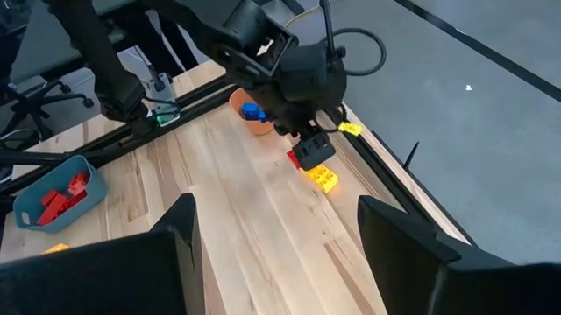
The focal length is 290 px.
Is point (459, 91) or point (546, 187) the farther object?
point (459, 91)

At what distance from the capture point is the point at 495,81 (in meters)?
1.600

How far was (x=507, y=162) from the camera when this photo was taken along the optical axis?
1.334 meters

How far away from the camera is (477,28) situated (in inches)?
73.12

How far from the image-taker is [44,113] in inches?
86.40

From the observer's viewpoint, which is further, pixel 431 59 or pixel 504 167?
pixel 431 59

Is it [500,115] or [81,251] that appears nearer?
[81,251]

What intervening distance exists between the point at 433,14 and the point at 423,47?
14.95 inches

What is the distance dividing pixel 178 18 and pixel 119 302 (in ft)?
1.097

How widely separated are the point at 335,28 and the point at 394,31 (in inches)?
16.96

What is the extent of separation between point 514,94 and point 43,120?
3212 mm

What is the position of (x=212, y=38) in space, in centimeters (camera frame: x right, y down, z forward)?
(-7.9, -13.1, 30.7)

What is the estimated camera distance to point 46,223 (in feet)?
1.833

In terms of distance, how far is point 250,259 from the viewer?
0.464 metres

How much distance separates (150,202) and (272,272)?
0.292 meters

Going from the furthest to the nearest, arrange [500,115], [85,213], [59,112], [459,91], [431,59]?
[59,112], [431,59], [459,91], [500,115], [85,213]

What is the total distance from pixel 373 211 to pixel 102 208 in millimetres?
646

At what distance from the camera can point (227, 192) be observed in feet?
1.781

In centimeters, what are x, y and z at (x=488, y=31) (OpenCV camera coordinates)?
(131.1, -82.8, 182.1)

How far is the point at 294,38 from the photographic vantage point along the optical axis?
0.348m

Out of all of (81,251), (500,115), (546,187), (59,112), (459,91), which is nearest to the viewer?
(81,251)

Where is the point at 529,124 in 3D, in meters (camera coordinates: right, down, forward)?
(1.227, -0.173, 1.417)

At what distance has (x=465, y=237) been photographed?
1.354 ft
